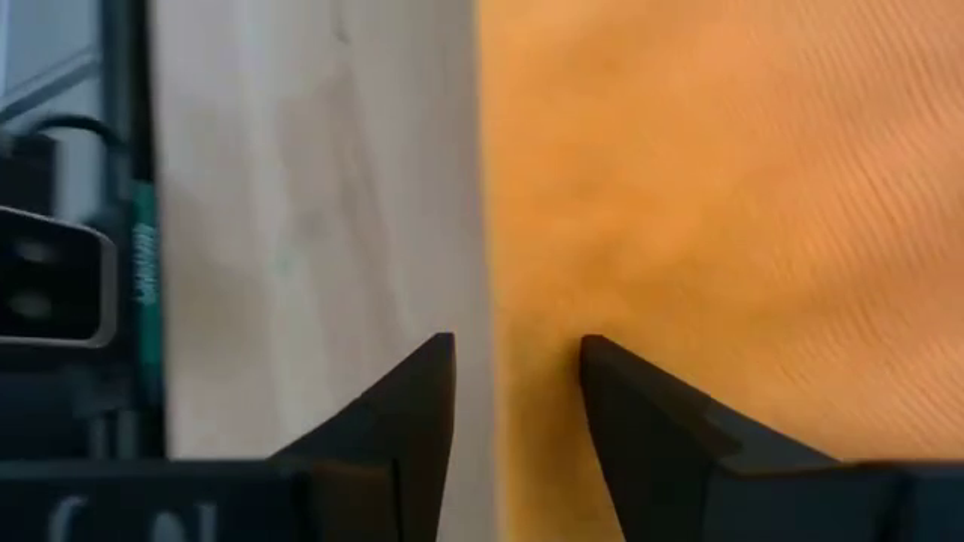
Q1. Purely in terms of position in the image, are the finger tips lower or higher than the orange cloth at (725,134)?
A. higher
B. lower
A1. B.

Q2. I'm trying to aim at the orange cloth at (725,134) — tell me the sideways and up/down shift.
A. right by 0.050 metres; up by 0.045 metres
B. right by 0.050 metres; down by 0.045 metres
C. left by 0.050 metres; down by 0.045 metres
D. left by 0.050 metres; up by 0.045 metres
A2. A.

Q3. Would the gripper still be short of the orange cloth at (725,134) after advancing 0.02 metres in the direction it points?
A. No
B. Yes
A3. B.

